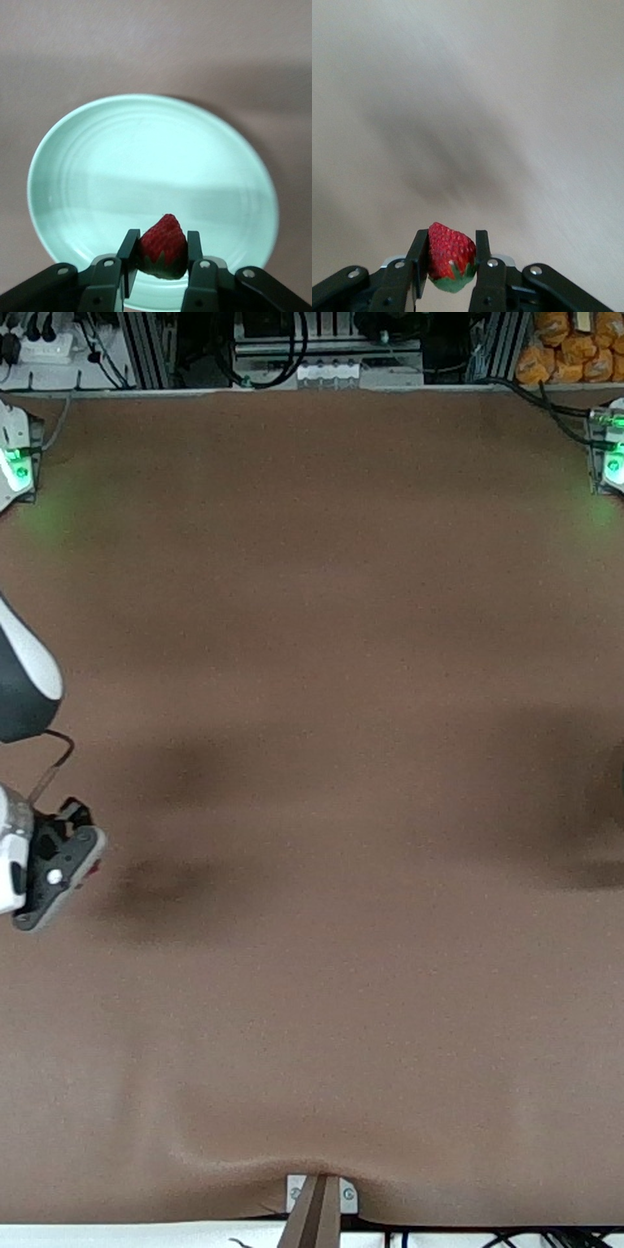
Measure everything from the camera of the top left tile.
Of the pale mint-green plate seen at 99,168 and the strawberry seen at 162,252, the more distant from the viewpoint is the pale mint-green plate.
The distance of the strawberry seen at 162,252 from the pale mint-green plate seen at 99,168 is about 0.107m.
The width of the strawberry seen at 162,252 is 0.027m.
